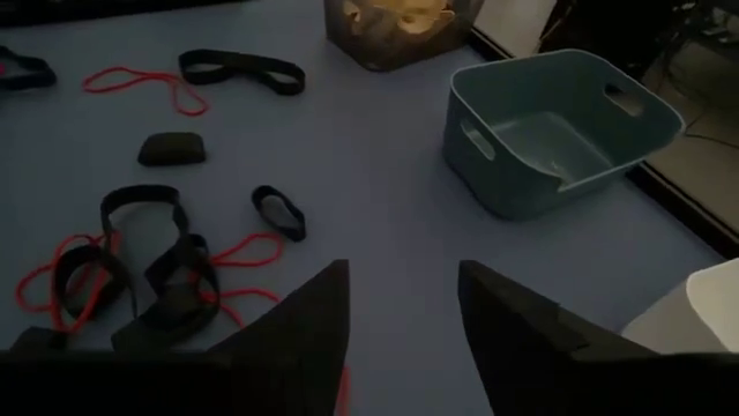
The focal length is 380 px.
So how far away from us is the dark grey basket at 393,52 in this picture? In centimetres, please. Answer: 46 centimetres
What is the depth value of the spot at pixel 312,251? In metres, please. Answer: 0.30 metres
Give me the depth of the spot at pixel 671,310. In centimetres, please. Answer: 24 centimetres
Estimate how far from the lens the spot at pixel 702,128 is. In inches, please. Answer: 82 inches
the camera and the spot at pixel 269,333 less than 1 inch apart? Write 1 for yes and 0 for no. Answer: 0
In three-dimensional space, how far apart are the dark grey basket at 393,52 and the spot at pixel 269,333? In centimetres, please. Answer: 46 centimetres
